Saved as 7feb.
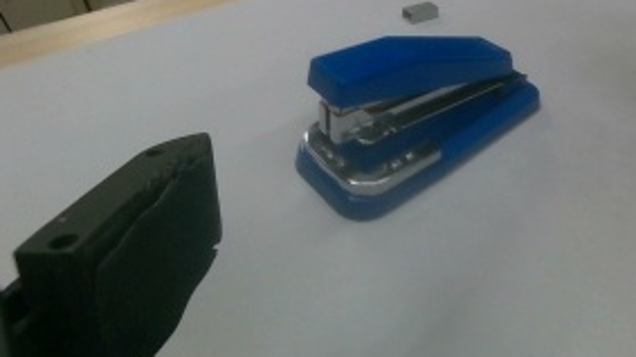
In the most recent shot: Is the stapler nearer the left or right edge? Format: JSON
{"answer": "right"}
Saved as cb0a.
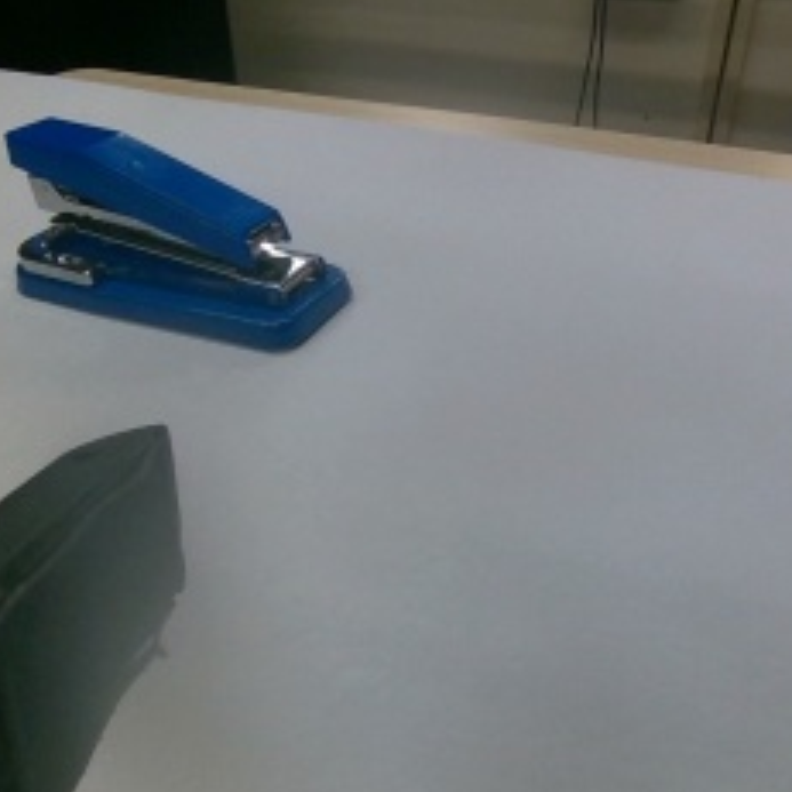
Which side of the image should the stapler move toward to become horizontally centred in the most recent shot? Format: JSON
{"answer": "right"}
